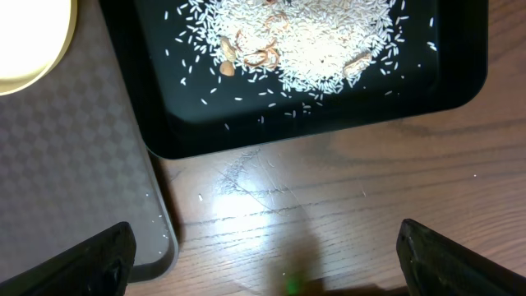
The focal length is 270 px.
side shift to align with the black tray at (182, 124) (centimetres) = 7.7 to the left
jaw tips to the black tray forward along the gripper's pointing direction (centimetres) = 17.0
